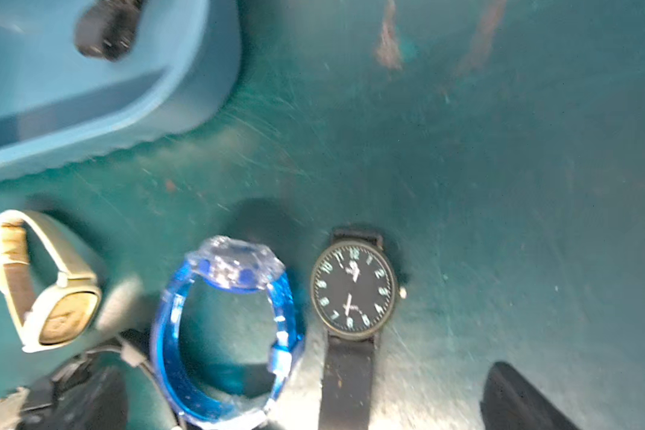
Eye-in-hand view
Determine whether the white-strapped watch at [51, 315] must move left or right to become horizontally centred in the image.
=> right
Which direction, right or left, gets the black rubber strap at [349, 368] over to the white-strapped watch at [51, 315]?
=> left
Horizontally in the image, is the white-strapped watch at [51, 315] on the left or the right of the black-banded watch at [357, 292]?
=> left
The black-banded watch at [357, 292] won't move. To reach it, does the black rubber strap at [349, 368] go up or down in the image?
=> up
